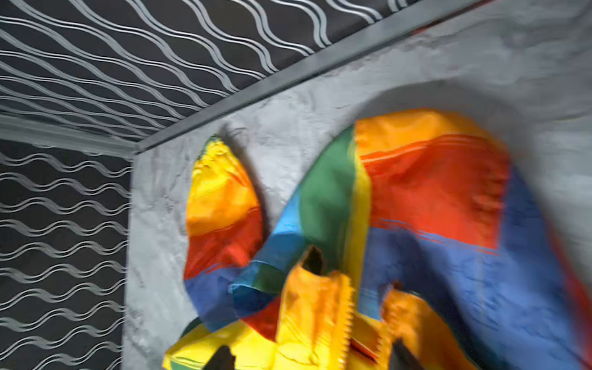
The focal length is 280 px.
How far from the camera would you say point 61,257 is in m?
0.594

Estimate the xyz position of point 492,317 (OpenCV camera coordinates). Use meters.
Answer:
(0.101, 0.064, 0.136)

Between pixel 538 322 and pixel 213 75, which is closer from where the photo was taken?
pixel 538 322

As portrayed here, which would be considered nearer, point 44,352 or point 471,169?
point 471,169

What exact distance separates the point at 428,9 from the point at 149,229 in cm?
54.0

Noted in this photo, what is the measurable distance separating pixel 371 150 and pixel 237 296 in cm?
16.7

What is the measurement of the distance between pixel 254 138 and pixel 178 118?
0.253 metres

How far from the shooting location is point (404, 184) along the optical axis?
0.193 metres

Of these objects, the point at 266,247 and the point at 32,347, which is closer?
the point at 266,247

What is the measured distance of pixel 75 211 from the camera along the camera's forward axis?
620mm

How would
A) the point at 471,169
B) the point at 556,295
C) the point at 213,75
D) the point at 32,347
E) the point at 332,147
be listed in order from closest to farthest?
the point at 556,295, the point at 471,169, the point at 332,147, the point at 213,75, the point at 32,347

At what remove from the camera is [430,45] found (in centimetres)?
21.0

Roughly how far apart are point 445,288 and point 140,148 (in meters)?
0.677

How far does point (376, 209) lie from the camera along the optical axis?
0.215 meters

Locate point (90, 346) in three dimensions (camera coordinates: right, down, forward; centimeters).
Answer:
(-43.5, 32.4, 60.8)

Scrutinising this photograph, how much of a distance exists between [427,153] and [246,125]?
0.790 feet

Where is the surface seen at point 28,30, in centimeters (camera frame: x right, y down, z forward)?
(-28.5, -15.5, 32.7)

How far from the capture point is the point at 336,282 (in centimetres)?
15.7

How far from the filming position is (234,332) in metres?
0.225

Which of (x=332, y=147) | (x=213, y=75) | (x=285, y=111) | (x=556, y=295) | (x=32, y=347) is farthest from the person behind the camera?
(x=32, y=347)

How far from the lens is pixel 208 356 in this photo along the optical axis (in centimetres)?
22.9

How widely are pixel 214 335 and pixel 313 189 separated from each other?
142 mm

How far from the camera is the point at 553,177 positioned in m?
0.152
